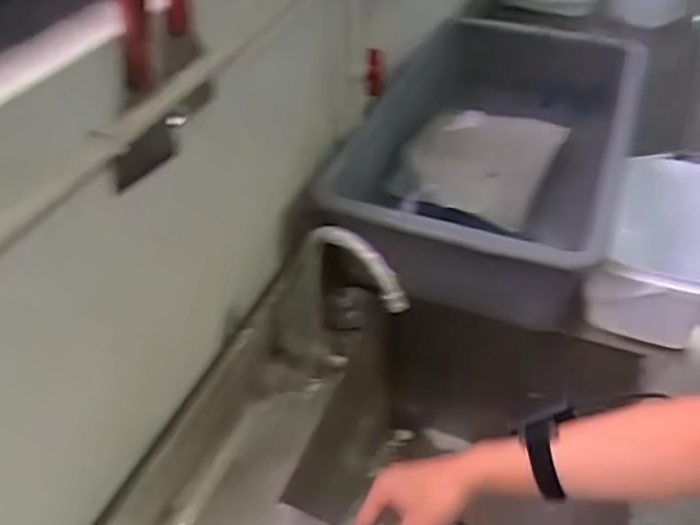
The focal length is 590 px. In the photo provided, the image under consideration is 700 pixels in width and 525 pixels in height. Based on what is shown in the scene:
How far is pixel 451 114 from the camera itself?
1.40 metres

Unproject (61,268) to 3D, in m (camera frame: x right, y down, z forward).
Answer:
(-0.310, 0.006, 0.645)

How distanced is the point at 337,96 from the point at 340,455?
838 mm

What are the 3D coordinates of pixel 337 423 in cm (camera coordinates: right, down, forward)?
(-2.9, 36.3, 133.9)

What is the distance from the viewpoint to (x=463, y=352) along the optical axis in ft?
3.98

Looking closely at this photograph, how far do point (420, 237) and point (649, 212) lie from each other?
0.51 meters

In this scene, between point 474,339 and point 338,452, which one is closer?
point 474,339

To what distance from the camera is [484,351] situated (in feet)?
3.96

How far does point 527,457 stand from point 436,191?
2.143 ft

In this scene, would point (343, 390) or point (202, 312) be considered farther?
point (343, 390)

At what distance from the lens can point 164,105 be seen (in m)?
0.61

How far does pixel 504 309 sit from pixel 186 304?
0.48m

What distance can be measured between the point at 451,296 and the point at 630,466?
48.4cm

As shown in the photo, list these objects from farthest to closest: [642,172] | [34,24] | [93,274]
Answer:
[642,172] > [93,274] > [34,24]

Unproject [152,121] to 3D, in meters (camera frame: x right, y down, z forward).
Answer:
(-0.202, -0.144, 0.615)

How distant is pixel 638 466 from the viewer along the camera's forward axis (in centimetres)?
46.2

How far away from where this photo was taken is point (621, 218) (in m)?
1.08

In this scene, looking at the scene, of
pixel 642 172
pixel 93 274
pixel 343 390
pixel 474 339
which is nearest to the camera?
pixel 93 274

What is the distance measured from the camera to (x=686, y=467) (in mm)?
447

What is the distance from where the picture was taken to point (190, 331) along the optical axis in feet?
2.75

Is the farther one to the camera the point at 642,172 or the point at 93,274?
the point at 642,172

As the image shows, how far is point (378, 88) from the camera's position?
1.23 metres

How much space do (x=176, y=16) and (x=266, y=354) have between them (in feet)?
1.49
